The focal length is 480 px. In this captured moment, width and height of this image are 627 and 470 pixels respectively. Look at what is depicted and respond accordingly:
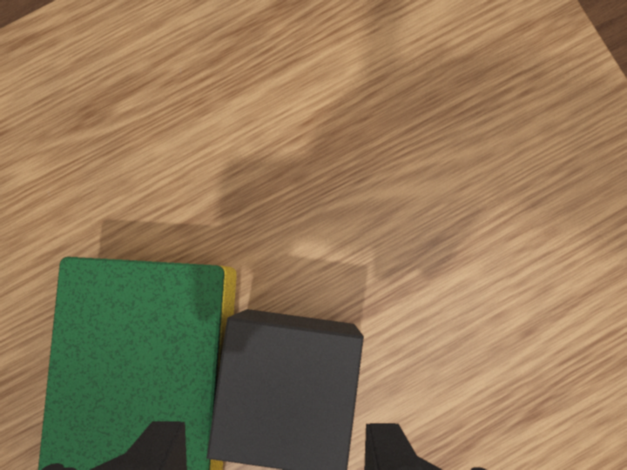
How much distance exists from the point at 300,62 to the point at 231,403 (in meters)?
0.17

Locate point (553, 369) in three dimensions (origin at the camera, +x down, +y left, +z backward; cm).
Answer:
(6.5, -11.6, -23.3)

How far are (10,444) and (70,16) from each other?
21.7cm

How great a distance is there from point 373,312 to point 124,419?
0.393 feet

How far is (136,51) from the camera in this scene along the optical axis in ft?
0.82

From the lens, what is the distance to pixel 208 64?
0.815 feet

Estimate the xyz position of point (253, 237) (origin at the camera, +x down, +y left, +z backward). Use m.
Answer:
(0.001, 0.030, -0.240)

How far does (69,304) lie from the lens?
0.20 meters

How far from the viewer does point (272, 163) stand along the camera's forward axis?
0.24 meters

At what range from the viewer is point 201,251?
240 millimetres

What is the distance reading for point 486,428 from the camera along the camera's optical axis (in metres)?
0.23

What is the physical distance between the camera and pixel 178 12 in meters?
0.25

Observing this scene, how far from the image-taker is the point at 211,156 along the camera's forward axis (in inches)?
9.62

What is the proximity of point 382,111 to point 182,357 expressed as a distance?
0.15 m
